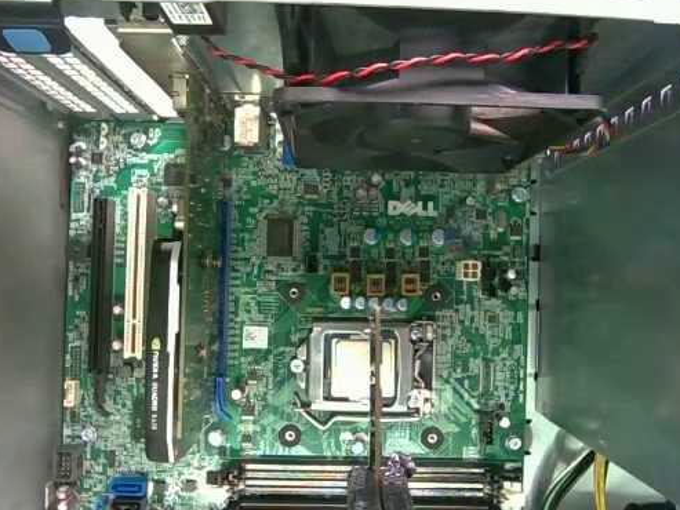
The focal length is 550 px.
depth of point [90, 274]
about 28.2 centimetres
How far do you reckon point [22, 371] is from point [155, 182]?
about 11.2 centimetres
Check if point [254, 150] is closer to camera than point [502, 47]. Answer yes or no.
no
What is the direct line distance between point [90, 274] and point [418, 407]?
about 18.4 centimetres
